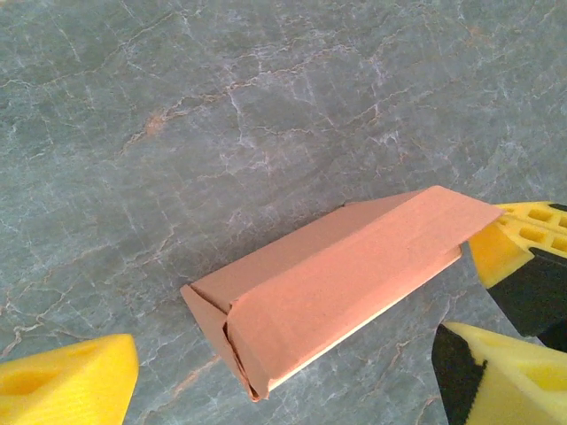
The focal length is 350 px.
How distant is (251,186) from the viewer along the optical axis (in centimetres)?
26.8

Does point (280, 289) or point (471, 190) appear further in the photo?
point (471, 190)

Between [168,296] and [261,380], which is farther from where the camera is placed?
[168,296]

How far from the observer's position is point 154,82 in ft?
0.80

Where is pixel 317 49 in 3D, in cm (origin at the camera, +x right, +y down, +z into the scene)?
(3.3, -14.2, 30.0)

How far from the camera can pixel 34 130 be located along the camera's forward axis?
213 millimetres

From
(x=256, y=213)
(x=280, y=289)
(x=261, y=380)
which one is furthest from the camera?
(x=256, y=213)

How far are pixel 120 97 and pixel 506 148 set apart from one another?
40.1cm

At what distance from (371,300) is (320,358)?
0.525 ft

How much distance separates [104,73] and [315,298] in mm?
203

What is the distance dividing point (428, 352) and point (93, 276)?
29.7 cm

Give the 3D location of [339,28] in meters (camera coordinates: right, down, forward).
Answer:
(0.054, -0.166, 0.310)

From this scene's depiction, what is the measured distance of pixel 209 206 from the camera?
254mm

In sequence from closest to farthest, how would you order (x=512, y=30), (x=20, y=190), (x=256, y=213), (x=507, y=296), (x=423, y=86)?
(x=507, y=296) < (x=20, y=190) < (x=256, y=213) < (x=423, y=86) < (x=512, y=30)

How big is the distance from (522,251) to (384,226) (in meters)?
0.07

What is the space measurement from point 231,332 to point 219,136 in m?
0.16

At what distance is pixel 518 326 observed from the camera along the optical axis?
7.26 inches

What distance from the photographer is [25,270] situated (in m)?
0.21

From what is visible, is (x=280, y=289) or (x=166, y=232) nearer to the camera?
(x=280, y=289)

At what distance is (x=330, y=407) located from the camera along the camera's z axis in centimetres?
28.4

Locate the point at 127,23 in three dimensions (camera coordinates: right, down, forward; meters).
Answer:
(-0.105, -0.131, 0.238)

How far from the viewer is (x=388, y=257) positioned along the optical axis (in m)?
0.16

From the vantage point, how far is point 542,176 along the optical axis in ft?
1.38
